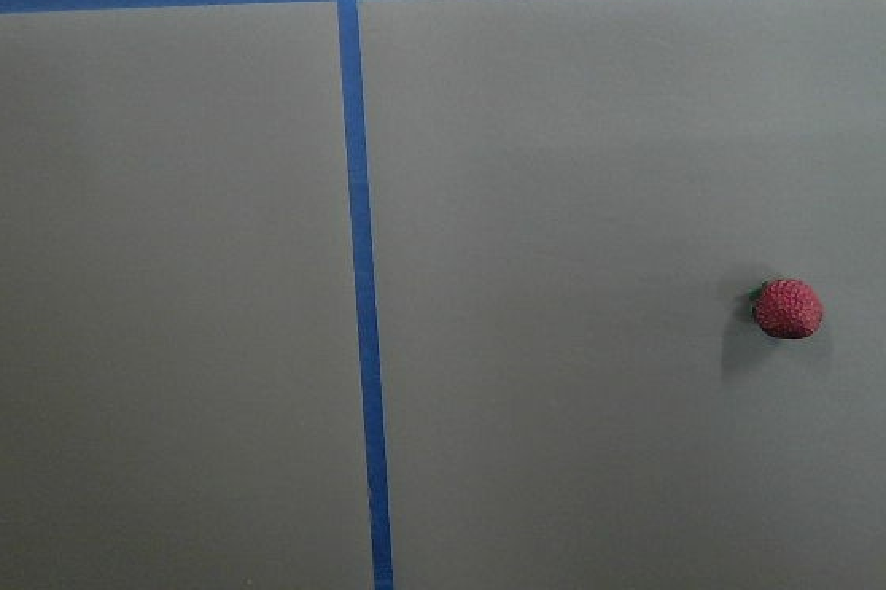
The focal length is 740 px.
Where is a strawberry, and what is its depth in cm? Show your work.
Location: (786, 307)
Endpoints: (786, 279), (786, 337)
Size in the image = 337 − 279 = 58 px
True size ≈ 3.0 cm
Depth = focal length × true size / size in the image = 740 × 3.0 / 58 = 38.3 cm
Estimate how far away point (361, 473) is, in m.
0.372
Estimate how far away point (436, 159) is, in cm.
36.6
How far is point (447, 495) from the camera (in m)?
0.376
